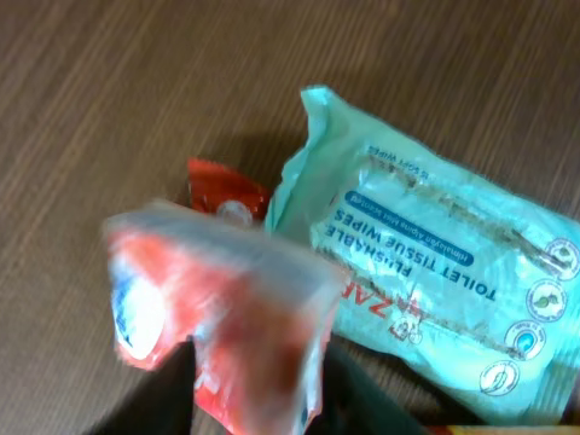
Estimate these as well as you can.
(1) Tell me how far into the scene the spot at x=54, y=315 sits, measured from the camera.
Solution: The camera is 5.9 inches from the spot at x=54, y=315.
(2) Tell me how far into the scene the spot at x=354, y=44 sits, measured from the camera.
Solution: The camera is 7.0 inches from the spot at x=354, y=44.
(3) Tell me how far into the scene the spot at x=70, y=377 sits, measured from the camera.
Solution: The camera is 5.8 inches from the spot at x=70, y=377.
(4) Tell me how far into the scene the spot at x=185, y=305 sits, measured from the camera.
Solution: The camera is 4.4 inches from the spot at x=185, y=305.
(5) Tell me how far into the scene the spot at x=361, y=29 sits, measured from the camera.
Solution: The camera is 7.0 inches from the spot at x=361, y=29.
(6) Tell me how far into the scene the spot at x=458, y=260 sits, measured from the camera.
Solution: The camera is 5.1 inches from the spot at x=458, y=260.
